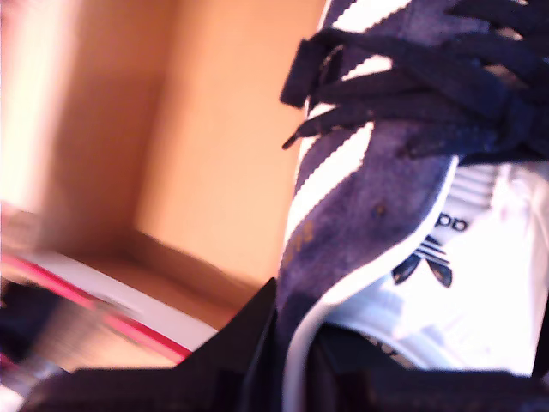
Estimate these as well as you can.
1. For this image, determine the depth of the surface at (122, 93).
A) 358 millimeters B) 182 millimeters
A
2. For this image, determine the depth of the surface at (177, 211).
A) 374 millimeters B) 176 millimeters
A
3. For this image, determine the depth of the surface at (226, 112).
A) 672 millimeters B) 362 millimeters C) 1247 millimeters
B
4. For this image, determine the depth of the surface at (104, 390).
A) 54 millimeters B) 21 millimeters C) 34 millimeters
A
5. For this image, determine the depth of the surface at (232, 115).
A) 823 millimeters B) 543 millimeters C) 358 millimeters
C
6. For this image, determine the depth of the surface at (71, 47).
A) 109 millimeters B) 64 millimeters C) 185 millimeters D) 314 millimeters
D
